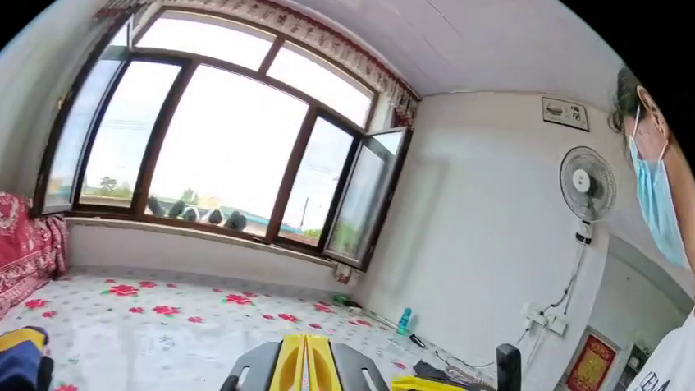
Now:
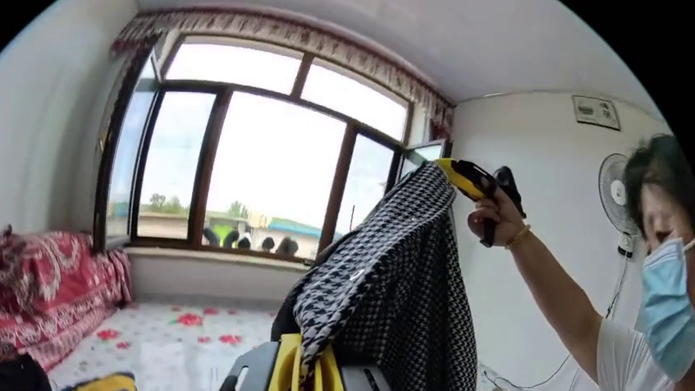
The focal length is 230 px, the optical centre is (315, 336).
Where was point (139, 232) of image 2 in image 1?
[82, 199]
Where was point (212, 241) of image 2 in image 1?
[157, 212]
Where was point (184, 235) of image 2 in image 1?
[127, 204]
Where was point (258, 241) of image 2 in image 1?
[205, 215]
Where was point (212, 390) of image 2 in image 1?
[139, 359]
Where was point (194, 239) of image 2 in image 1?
[137, 208]
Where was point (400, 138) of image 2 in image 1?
[362, 124]
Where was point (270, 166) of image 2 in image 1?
[226, 137]
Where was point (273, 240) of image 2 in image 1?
[221, 213]
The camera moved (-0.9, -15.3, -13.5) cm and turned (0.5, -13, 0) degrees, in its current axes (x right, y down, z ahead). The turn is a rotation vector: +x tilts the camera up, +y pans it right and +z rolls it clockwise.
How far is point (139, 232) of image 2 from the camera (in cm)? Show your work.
In image 1: (82, 199)
Lens distortion: too large to triangulate
Depth: about 165.3 cm
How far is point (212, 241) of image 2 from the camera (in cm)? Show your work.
In image 1: (157, 212)
Lens distortion: too large to triangulate
Depth: about 192.2 cm
